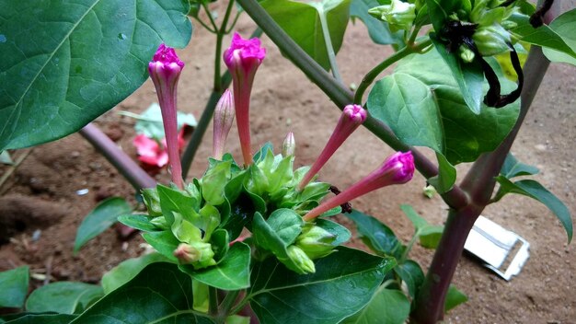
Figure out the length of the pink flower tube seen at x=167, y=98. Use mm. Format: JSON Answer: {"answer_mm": 37}
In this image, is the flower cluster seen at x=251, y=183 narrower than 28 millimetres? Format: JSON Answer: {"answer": false}
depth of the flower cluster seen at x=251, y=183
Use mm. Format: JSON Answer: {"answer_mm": 216}
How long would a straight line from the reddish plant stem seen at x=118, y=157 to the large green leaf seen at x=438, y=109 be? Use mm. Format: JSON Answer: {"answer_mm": 122}
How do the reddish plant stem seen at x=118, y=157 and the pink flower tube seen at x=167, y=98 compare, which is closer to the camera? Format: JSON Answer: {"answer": "pink flower tube"}
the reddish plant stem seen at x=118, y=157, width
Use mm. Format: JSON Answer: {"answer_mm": 6}
